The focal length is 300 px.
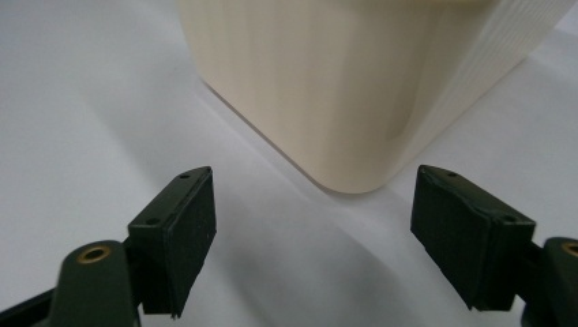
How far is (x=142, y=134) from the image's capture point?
5.94 inches

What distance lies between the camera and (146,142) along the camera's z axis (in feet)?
0.485

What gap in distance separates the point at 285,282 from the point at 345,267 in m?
0.025

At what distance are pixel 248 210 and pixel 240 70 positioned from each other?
61mm

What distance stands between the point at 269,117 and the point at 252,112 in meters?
0.014

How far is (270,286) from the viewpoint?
11.2cm

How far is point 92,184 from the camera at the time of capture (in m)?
0.131

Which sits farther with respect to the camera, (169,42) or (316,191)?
(169,42)

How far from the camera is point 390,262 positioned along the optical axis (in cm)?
12.2

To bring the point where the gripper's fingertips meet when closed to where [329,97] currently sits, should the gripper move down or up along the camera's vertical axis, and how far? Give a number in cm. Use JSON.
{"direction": "up", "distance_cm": 2.7}

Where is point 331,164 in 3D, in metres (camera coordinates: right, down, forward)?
(0.017, 0.000, 0.115)

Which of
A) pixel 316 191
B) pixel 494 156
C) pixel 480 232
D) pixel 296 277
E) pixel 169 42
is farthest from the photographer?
pixel 169 42

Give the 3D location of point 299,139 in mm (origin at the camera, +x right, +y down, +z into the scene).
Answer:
(4, -10, 121)

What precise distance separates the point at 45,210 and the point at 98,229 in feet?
0.082

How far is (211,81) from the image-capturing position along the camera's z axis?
0.517 feet

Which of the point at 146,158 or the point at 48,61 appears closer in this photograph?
the point at 146,158

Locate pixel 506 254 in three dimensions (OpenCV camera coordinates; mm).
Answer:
(48, 20, 64)

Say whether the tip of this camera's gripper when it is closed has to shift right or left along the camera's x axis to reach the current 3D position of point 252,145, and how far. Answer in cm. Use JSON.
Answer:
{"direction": "left", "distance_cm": 2.7}

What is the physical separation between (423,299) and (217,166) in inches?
4.10

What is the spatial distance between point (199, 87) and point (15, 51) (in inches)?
4.63

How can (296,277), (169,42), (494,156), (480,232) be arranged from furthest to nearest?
(169,42), (494,156), (296,277), (480,232)

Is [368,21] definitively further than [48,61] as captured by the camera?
No

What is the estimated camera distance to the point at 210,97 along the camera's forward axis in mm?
171

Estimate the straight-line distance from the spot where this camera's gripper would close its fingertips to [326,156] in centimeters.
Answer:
1.1

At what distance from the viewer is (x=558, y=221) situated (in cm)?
14.1

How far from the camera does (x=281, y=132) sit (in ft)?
0.425

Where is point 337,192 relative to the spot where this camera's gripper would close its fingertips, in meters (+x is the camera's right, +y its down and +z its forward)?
(0.014, 0.007, 0.027)
